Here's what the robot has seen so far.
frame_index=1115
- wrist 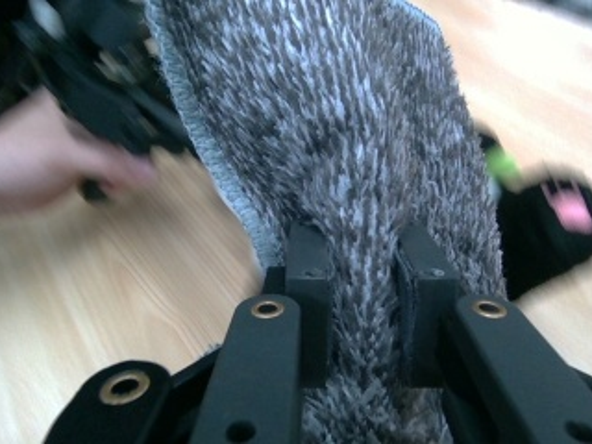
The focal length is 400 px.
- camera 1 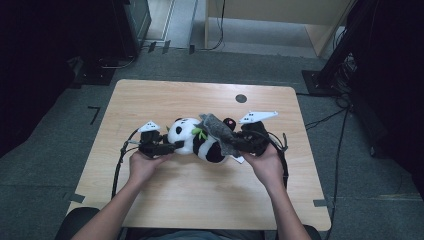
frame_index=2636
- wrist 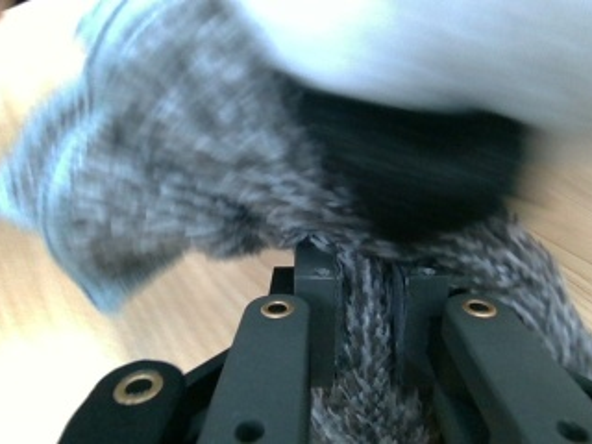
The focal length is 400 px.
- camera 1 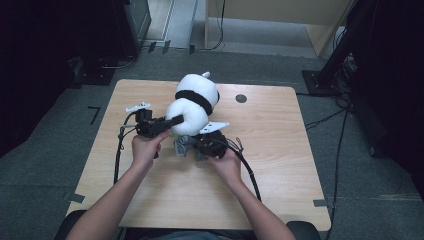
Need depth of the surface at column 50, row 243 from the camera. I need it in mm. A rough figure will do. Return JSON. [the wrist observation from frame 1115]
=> {"value_mm": 353}
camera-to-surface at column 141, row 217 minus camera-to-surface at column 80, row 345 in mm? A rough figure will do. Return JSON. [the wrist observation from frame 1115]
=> {"value_mm": 55}
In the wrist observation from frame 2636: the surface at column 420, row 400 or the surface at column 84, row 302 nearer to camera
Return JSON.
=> {"value": "surface at column 420, row 400"}
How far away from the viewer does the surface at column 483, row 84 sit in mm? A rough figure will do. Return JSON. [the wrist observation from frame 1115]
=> {"value_mm": 354}
